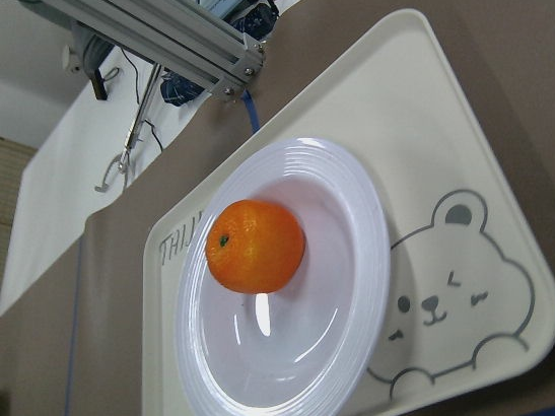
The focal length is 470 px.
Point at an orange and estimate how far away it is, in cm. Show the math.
Position in the image: (256, 238)
Edge pixels: (207, 237), (301, 256)
Size in pixels = √((301 − 207)² + (256 − 237)²) = 96 px
Physical size ≈ 6.7 cm
Distance = focal length × physical size ÷ size in pixels = 470 × 6.7 ÷ 96 = 32.8 cm
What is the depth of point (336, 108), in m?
0.36
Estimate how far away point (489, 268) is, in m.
0.24
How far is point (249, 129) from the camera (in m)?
0.45
